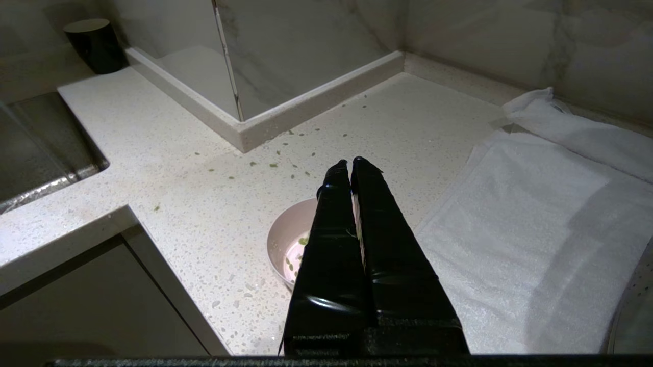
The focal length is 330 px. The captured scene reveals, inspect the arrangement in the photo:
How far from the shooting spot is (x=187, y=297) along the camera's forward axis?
35.2 cm

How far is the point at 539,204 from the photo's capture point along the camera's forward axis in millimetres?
408

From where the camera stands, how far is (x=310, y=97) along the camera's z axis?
566 mm

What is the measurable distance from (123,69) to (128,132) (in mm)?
301

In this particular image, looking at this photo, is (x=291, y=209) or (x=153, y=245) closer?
(x=291, y=209)

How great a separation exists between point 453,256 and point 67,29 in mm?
867

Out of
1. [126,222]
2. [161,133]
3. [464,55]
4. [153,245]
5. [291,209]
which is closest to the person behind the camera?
[291,209]

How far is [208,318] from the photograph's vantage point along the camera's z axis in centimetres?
32.4

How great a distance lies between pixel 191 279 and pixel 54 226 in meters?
0.215

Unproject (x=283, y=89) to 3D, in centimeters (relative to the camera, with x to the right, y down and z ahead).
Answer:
(-7.0, -15.6, 53.1)

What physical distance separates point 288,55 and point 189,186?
9.73 inches

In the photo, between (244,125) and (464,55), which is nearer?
(244,125)

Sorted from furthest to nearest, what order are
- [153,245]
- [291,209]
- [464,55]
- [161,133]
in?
[464,55]
[161,133]
[153,245]
[291,209]

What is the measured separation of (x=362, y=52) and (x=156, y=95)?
42.6cm

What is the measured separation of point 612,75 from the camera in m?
0.477

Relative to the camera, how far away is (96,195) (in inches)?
17.91

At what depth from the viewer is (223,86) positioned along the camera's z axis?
0.486 metres

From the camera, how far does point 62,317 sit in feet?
1.552

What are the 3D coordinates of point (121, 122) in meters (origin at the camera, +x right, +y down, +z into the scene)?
(-0.375, -0.117, 0.595)

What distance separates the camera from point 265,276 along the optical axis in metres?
0.356

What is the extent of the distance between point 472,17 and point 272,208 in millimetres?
492

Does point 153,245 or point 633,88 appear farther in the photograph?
point 633,88

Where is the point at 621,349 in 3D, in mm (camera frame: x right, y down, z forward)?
(250, 139, 276)
